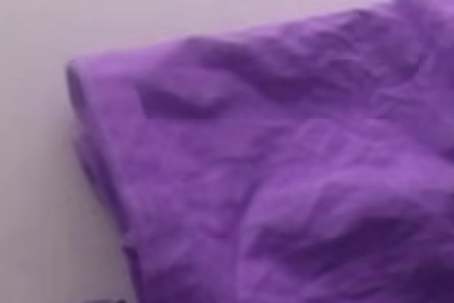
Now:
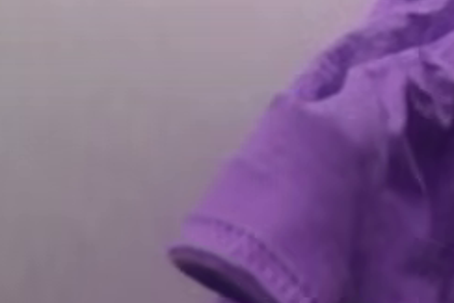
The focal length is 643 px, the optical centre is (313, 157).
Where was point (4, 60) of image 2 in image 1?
out of view
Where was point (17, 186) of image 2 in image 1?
out of view
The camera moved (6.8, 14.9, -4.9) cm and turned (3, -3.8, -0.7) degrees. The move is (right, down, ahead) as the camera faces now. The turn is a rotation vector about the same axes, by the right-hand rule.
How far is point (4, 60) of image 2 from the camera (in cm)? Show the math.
Match in image 1: out of view, so can't triangulate
Depth by eye ≈ 27.1 cm
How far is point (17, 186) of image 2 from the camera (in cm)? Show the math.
Match in image 1: out of view, so can't triangulate
Depth by eye ≈ 25.7 cm
